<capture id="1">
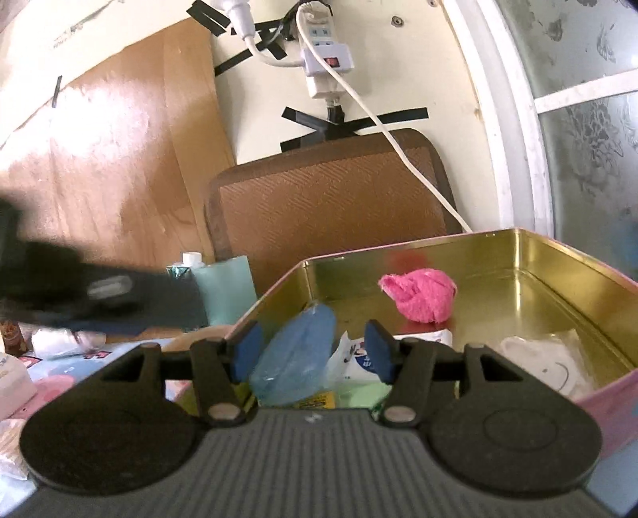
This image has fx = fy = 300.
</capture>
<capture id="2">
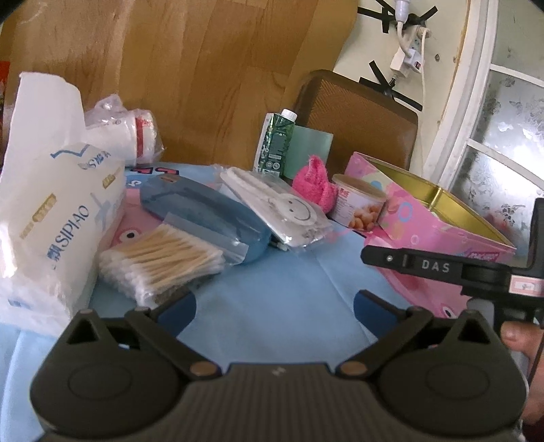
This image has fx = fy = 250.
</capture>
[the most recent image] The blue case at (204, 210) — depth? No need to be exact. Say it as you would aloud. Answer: Two hundred fifteen millimetres.
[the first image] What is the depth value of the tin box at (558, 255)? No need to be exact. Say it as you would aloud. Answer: Two hundred twenty-nine millimetres.
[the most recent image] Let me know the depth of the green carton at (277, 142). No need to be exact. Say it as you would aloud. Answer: Four hundred twenty-one millimetres.
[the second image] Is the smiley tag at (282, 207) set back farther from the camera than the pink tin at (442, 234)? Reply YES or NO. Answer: NO.
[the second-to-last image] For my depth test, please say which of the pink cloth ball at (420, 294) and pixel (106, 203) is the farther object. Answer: Pixel (106, 203).
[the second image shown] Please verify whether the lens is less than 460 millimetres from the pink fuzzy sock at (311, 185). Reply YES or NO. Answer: YES.
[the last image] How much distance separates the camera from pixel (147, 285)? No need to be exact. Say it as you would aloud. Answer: One hundred twenty-nine millimetres.
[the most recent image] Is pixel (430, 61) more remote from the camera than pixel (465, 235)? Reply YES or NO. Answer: YES.
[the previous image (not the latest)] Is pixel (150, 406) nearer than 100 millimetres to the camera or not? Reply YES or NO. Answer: YES.
